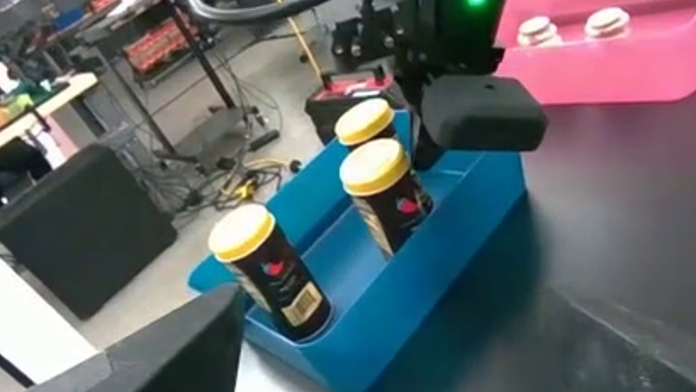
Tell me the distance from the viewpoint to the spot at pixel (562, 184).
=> About 0.45 meters.
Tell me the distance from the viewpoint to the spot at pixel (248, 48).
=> About 5.30 meters.
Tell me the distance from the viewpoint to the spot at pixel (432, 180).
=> About 0.53 meters.
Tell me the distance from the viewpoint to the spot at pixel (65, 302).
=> About 2.46 meters.
